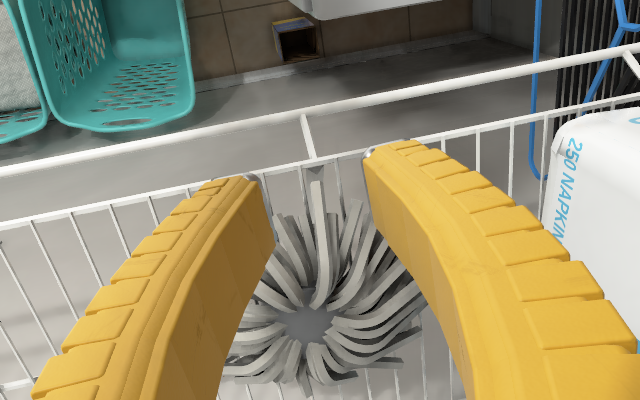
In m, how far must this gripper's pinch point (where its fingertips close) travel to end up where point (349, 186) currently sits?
0.767

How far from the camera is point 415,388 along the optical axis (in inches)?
19.85

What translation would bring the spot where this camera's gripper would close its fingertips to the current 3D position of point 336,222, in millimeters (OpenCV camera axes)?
(12, 14, 153)

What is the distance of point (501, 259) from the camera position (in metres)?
0.091

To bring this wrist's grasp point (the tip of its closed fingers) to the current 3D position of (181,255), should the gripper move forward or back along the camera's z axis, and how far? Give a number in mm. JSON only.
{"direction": "back", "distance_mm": 47}

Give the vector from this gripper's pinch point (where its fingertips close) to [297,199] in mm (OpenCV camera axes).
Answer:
(-41, -1, 749)

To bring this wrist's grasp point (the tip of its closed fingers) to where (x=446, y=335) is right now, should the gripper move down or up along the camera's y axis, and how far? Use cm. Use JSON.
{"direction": "down", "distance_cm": 3.0}

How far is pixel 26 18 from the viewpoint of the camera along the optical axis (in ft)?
3.877

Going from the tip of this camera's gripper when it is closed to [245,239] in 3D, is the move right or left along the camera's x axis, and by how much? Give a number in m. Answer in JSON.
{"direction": "left", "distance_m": 0.021}

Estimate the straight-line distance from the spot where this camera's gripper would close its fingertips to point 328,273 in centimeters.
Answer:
14.1

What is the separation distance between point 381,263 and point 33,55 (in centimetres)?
121.9

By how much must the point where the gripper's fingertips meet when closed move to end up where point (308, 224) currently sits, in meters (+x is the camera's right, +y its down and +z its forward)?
(-0.007, 0.016, 0.154)

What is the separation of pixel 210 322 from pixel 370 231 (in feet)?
0.712

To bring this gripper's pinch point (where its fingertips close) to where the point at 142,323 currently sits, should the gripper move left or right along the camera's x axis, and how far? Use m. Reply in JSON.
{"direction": "left", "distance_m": 0.034}

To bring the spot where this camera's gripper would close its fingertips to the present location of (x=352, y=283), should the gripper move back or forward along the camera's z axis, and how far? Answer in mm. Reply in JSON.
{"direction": "forward", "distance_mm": 148}

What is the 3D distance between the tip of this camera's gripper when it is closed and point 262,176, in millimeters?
169

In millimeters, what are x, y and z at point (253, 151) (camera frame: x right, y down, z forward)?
(-157, -115, 1173)

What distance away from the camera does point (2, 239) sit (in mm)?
955

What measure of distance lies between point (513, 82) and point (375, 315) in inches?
47.08

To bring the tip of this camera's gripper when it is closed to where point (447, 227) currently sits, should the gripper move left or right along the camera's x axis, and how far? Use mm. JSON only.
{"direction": "right", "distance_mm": 28}
